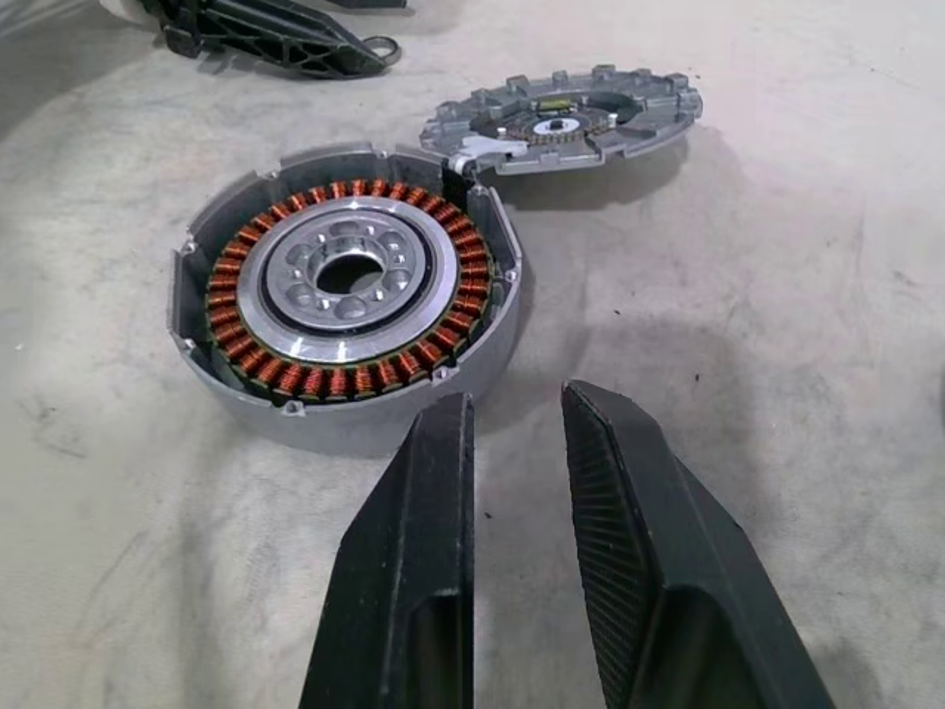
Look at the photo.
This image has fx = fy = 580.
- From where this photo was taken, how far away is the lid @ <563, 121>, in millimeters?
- 190 mm
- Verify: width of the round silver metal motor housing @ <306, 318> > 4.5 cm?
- yes
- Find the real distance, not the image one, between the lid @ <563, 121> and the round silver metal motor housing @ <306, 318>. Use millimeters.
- 110 mm
